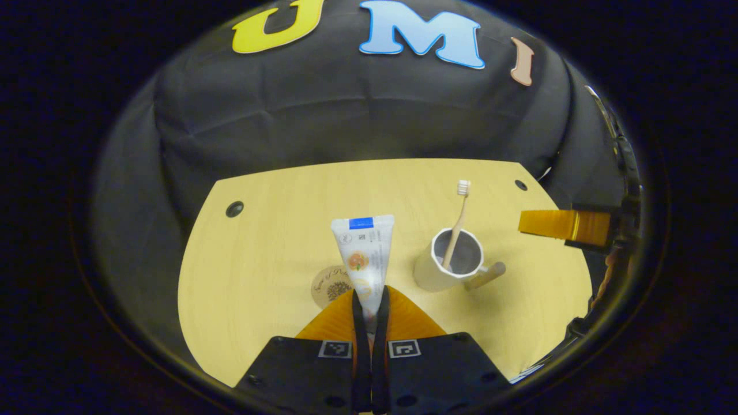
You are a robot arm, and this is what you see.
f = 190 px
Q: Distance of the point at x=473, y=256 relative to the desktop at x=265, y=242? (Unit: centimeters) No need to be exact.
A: 38
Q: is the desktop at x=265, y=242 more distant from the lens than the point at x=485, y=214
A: No
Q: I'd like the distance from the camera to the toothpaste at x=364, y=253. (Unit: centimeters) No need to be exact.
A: 11
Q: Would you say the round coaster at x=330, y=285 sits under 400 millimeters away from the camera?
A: Yes
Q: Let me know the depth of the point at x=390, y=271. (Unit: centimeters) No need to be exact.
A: 31
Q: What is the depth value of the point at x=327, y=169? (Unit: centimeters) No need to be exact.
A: 51
